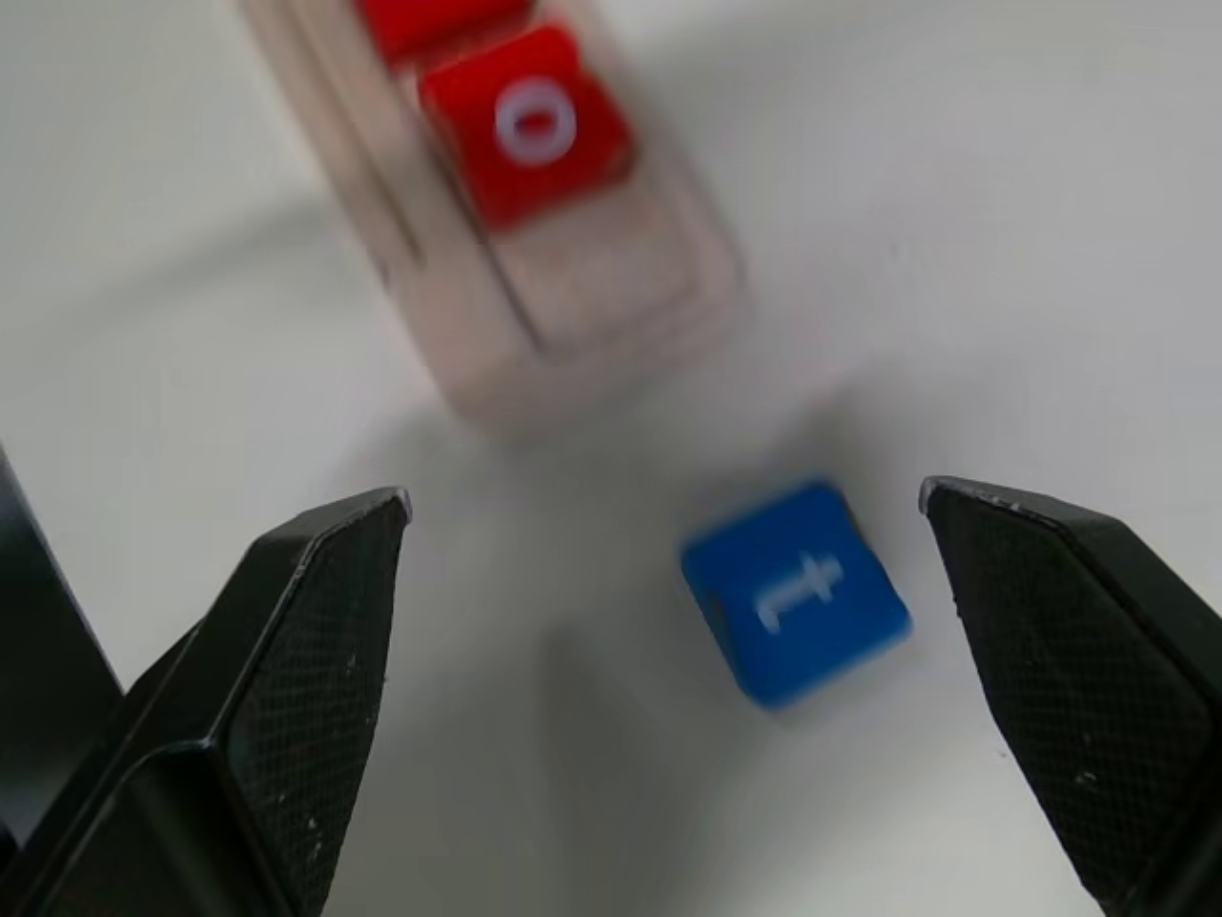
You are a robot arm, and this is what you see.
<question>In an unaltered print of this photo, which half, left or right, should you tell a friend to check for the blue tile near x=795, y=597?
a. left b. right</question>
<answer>b</answer>
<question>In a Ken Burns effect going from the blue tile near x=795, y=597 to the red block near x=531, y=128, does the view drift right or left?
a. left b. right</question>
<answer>a</answer>
